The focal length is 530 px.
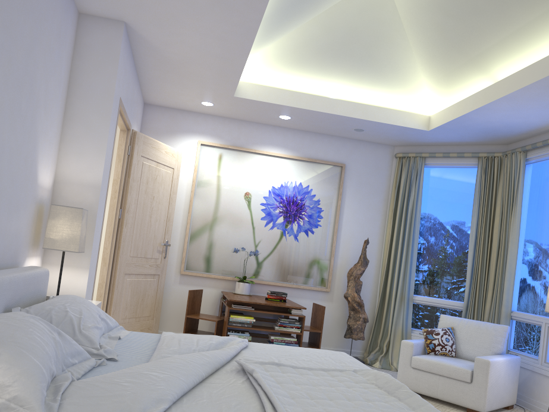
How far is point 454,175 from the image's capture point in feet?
19.2

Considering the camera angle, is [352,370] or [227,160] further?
[227,160]

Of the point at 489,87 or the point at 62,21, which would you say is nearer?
the point at 62,21

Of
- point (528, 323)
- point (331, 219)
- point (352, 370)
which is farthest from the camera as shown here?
point (331, 219)

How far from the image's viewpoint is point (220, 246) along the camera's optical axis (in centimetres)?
574

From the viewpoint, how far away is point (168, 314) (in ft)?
18.4

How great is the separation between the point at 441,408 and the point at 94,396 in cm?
339

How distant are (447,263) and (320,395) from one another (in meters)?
4.19

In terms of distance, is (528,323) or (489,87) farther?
(528,323)

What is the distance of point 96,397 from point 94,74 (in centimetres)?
260

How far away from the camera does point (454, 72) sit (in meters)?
4.78

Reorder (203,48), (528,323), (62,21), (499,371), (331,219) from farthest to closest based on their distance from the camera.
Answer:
1. (331,219)
2. (528,323)
3. (499,371)
4. (203,48)
5. (62,21)

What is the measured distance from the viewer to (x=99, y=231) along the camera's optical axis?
3702 millimetres

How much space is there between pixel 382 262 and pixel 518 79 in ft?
8.65

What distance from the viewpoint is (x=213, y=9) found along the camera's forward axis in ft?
10.9

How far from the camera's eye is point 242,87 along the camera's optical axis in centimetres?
508

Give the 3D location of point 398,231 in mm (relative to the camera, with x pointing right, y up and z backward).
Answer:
(1395, -294, -5953)

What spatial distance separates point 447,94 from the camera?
5117 mm

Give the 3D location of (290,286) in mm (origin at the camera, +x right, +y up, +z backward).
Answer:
(179, -892, -5831)

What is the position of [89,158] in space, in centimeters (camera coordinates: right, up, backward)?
(-124, 32, -355)

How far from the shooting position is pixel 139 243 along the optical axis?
16.4ft

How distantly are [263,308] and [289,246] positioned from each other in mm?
1007

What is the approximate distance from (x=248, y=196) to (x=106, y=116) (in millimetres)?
2456
